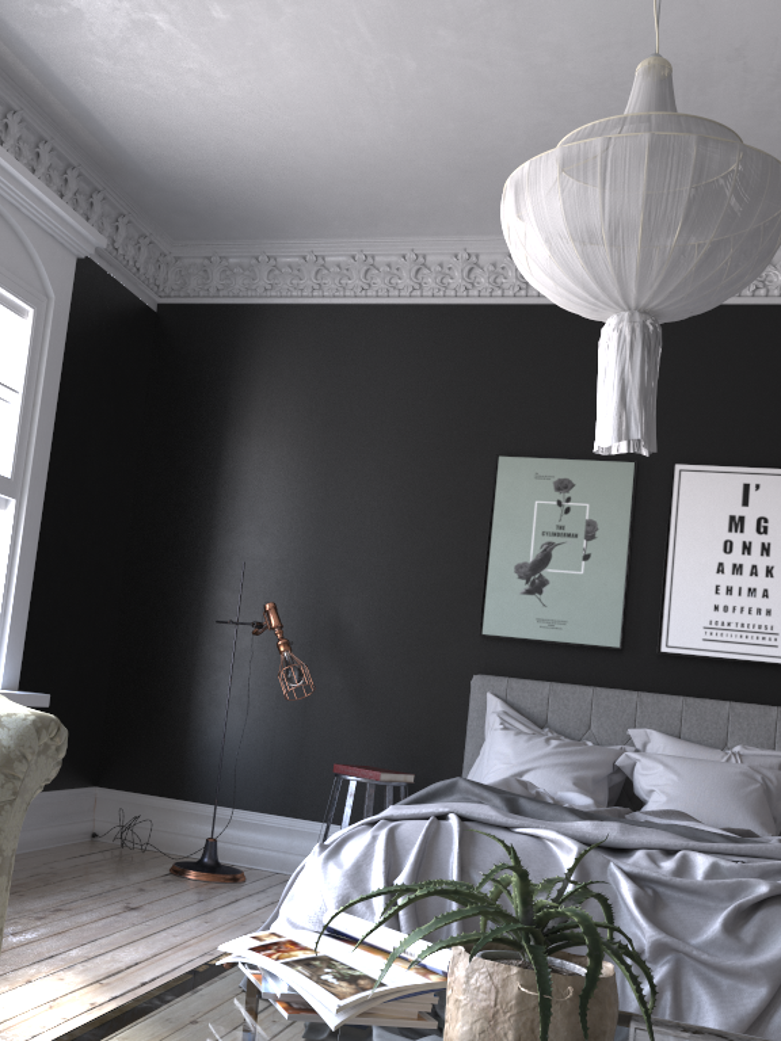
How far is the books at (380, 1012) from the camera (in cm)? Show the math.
Endpoints: (247, 981), (433, 1007)
Actual size: about 32.7 cm
Size in pixels = sqrt((433 - 247)^2 + (1007 - 981)^2) = 188 px
Focal length: about 1200 px
Depth = focal length * actual size / size in pixels = 1200 * 32.7 / 188 = 208.7 cm
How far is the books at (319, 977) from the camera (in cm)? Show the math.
Endpoints: (220, 946), (446, 982)
Actual size: about 38.6 cm
Size in pixels = sqrt((446 - 220)^2 + (982 - 946)^2) = 229 px
Depth = focal length * actual size / size in pixels = 1200 * 38.6 / 229 = 202.3 cm
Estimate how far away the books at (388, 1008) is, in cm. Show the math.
Endpoints: (246, 974), (444, 998)
Actual size: about 34.6 cm
Size in pixels = sqrt((444 - 246)^2 + (998 - 974)^2) = 199 px
Depth = focal length * actual size / size in pixels = 1200 * 34.6 / 199 = 208.6 cm
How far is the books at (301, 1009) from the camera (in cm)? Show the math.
Endpoints: (237, 994), (435, 1025)
Actual size: about 34.3 cm
Size in pixels = sqrt((435 - 237)^2 + (1025 - 994)^2) = 200 px
Depth = focal length * actual size / size in pixels = 1200 * 34.3 / 200 = 205.8 cm
